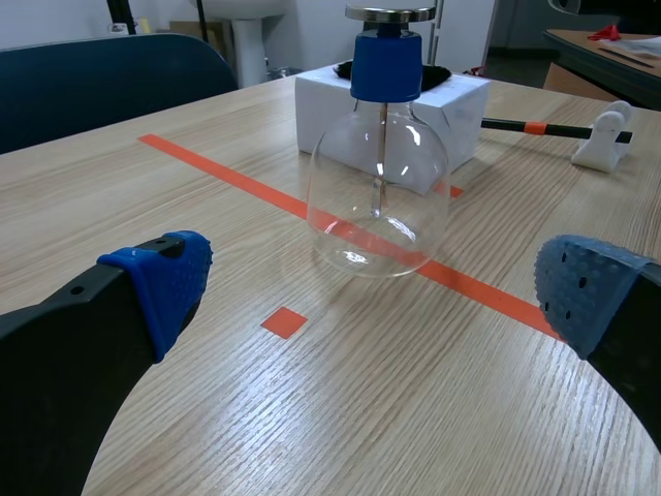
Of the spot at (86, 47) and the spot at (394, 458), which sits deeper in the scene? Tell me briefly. Farther: the spot at (86, 47)
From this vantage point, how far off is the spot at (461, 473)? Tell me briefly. Depth: 17.1cm.
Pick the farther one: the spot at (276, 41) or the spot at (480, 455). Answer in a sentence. The spot at (276, 41) is more distant.
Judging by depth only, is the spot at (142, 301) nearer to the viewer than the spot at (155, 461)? yes
